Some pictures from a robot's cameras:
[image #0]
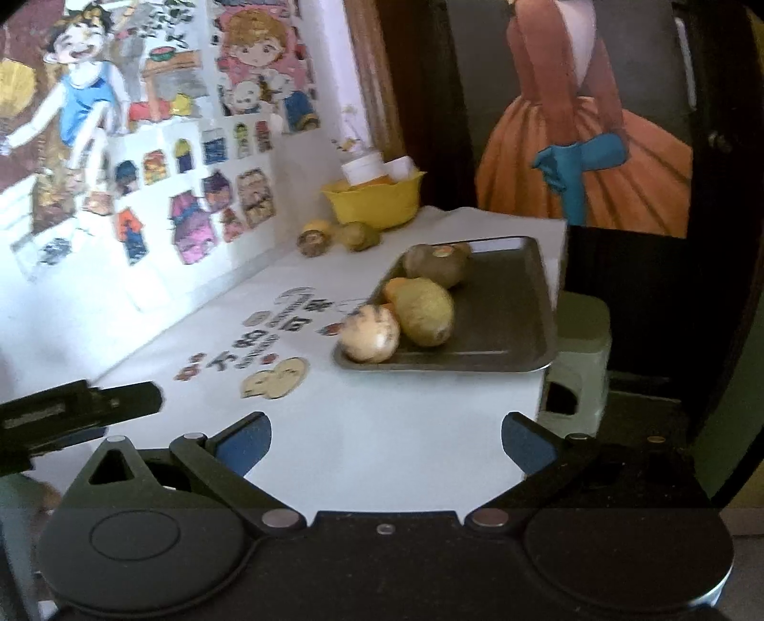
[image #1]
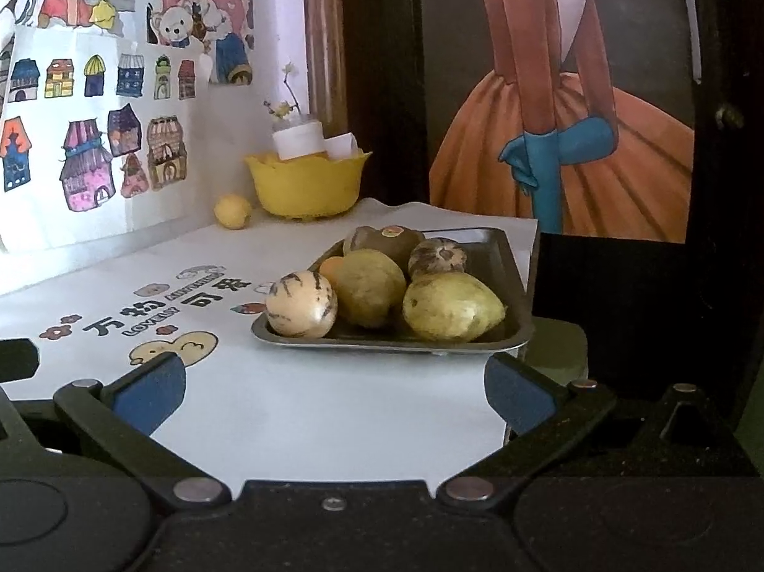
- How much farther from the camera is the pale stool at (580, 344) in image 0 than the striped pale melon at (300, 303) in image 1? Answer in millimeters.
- 392 millimetres
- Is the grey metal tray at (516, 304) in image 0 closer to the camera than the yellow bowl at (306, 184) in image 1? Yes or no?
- yes
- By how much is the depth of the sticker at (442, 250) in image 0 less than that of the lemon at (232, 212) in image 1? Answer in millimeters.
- 284 millimetres
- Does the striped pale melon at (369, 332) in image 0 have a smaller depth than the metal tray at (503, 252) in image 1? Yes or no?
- yes
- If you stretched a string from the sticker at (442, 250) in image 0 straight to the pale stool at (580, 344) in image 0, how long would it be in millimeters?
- 490 millimetres
